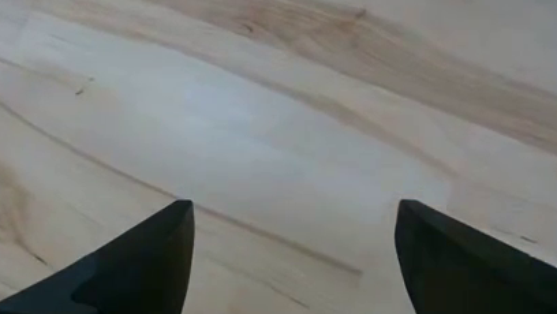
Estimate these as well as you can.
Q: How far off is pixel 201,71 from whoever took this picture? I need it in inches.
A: The z-distance from the camera to pixel 201,71 is 7.9 inches.
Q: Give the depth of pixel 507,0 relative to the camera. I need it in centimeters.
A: Seen from the camera, pixel 507,0 lies at a depth of 20.8 centimeters.
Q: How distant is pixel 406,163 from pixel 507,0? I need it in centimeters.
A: distance from pixel 507,0 to pixel 406,163 is roughly 9.1 centimeters
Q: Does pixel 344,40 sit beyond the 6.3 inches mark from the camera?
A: Yes.
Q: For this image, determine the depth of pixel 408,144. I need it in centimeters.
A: Relative to the camera, pixel 408,144 sits at a depth of 20.0 centimeters.
